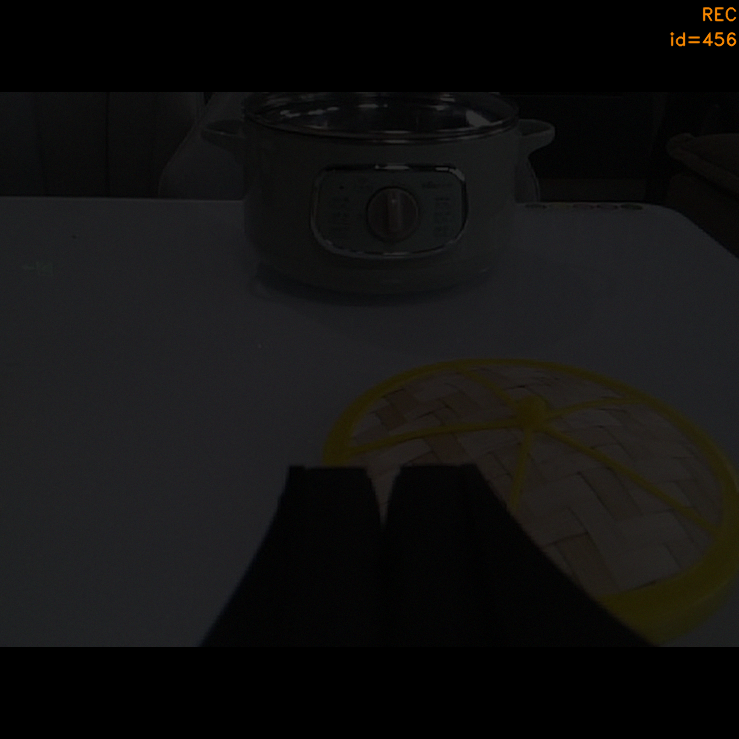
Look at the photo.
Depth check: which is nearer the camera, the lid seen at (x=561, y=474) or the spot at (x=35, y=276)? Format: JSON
{"answer": "lid seen at (x=561, y=474)"}
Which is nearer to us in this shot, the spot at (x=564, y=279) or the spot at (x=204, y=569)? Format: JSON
{"answer": "spot at (x=204, y=569)"}
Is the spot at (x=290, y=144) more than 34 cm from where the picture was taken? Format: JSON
{"answer": true}
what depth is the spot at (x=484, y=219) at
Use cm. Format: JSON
{"answer_cm": 60}
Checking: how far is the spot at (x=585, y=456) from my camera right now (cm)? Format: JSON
{"answer_cm": 37}
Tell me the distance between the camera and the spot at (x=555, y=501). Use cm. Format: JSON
{"answer_cm": 35}
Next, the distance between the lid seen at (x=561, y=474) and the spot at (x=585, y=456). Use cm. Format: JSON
{"answer_cm": 2}
